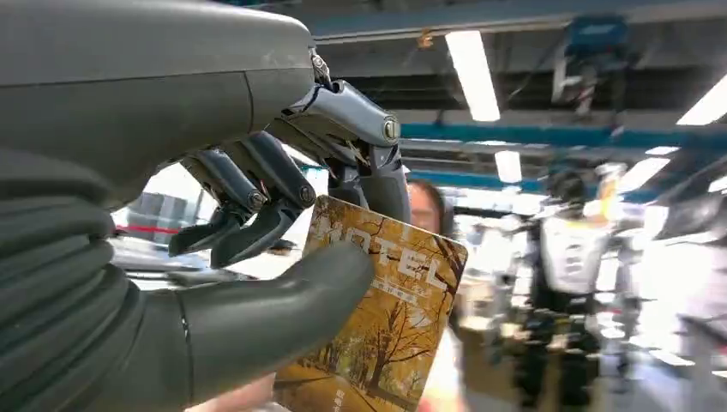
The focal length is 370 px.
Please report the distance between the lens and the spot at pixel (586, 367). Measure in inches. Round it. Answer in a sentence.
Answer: The spot at pixel (586, 367) sits 59 inches from the camera.
